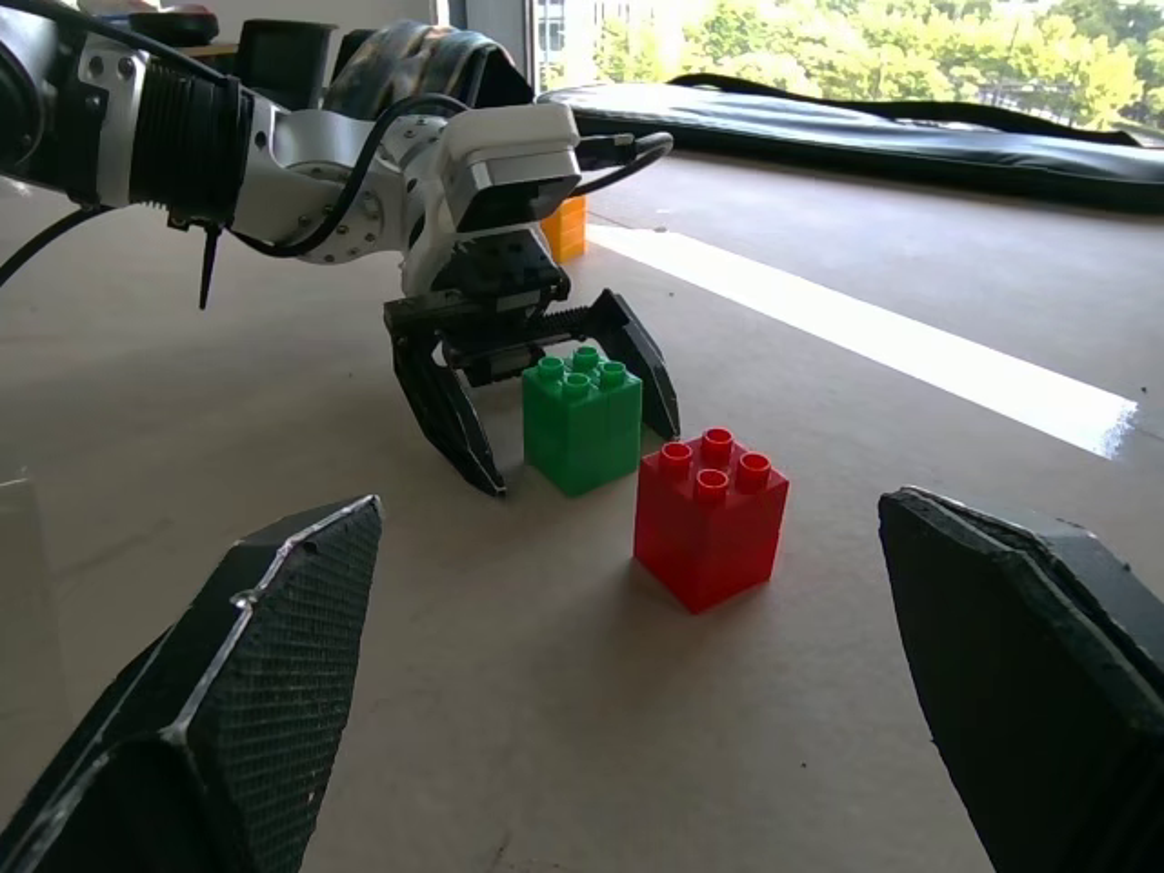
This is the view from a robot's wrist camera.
the red cube at (710, 513) camera distance (m): 0.183
depth of the green cube at (584, 401) (m): 0.234
the green cube at (584, 401) span across (m): 0.040
the red cube at (710, 513) breadth (m): 0.040
